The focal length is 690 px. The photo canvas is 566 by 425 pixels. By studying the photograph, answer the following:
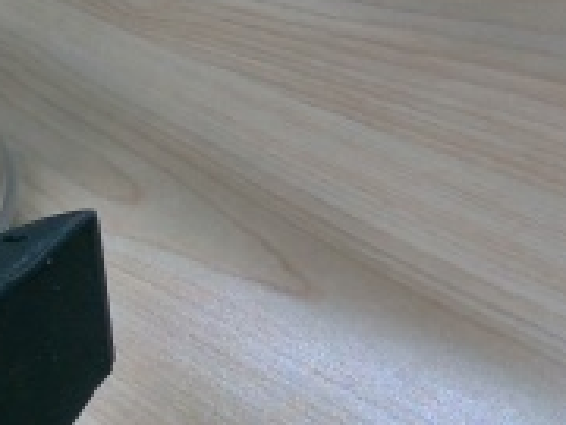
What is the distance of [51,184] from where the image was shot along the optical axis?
0.636ft

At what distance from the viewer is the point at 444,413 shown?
5.64 inches

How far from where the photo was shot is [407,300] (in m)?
0.16

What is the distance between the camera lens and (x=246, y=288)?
16.7 centimetres

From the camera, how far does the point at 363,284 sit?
16.2 centimetres

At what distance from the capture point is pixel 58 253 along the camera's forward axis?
82 mm

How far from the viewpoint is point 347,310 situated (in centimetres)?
16.0

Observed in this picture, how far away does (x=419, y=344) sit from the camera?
0.15 m
